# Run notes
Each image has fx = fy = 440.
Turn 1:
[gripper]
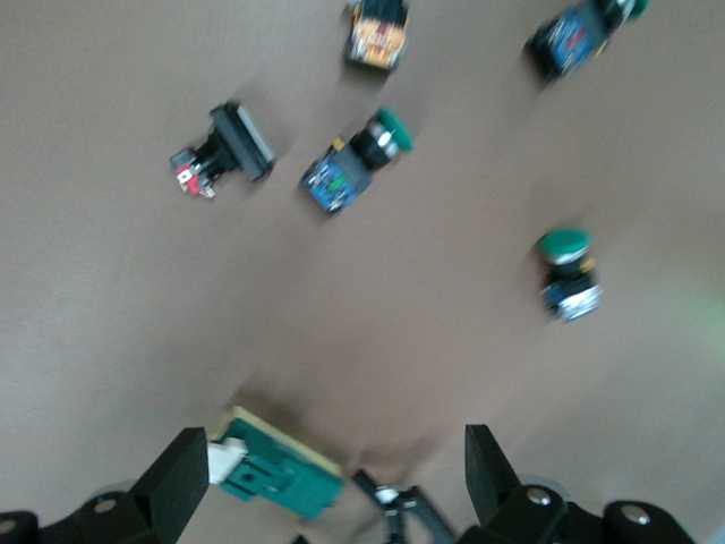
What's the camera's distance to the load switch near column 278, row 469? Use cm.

About 34.6 cm.

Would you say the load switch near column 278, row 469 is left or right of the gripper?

Left.

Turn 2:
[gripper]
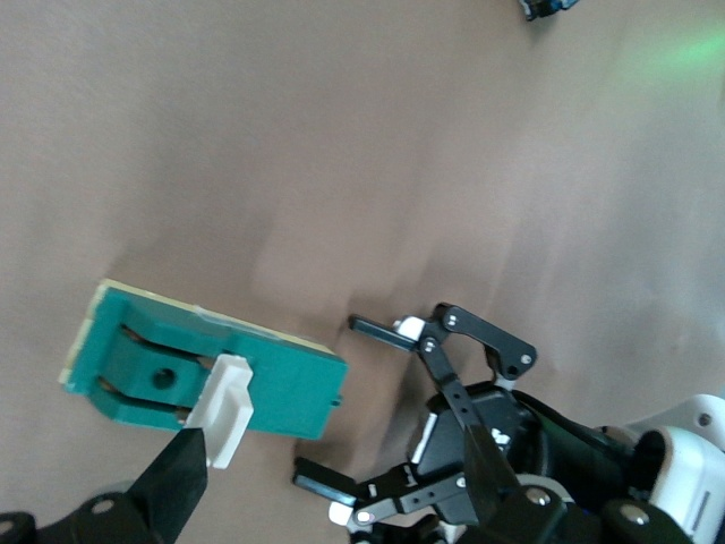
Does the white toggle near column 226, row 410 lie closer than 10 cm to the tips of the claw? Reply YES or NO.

YES.

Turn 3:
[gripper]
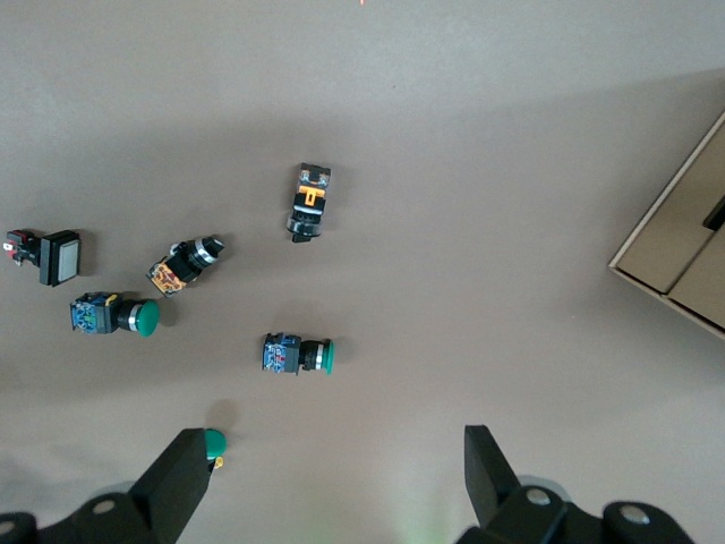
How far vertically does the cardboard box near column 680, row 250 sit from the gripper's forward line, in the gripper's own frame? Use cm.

Up: 5.1 cm.

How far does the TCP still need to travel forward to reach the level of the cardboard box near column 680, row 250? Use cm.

About 26.4 cm.

